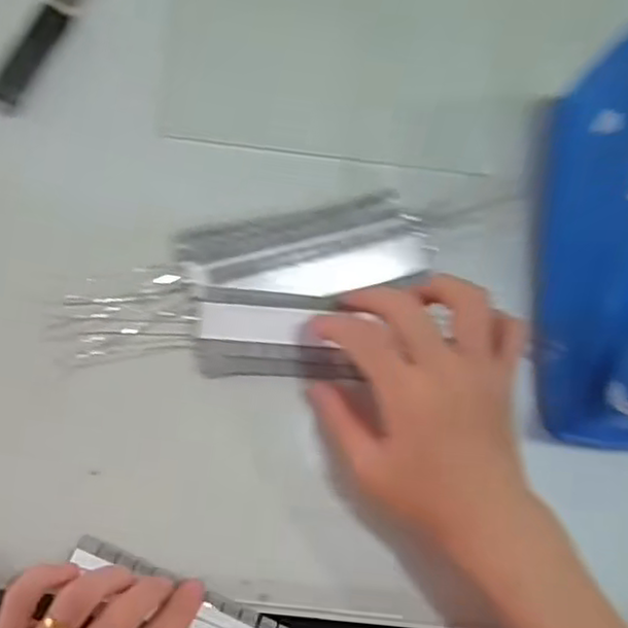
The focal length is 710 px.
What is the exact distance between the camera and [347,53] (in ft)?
1.509

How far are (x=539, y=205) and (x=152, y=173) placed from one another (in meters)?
0.227

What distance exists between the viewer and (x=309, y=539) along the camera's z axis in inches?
15.22

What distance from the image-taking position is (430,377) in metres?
0.356

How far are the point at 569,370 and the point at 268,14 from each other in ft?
0.901

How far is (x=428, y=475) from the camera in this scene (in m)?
0.346

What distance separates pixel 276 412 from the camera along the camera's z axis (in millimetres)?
402

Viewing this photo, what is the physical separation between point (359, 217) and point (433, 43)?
0.375 feet

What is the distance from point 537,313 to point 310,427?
15.1cm

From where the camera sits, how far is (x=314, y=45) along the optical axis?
1.512ft

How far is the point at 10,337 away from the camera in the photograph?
38.5 cm

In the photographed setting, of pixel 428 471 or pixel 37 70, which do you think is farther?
pixel 37 70

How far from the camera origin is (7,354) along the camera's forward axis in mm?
382

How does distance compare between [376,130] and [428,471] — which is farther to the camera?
[376,130]

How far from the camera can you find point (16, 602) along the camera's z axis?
12.23 inches

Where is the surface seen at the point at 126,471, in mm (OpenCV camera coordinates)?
(-105, 88, 381)

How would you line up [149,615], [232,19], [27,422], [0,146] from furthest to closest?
[232,19]
[0,146]
[27,422]
[149,615]

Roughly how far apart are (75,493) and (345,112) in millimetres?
275

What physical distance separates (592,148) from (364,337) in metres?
0.162

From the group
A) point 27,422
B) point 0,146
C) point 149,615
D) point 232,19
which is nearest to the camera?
point 149,615

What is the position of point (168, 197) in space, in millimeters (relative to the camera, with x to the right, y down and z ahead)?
(-88, -67, 431)

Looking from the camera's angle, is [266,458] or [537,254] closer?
[266,458]

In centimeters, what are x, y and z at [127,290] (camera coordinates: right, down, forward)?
(-10.6, -1.2, 39.9)
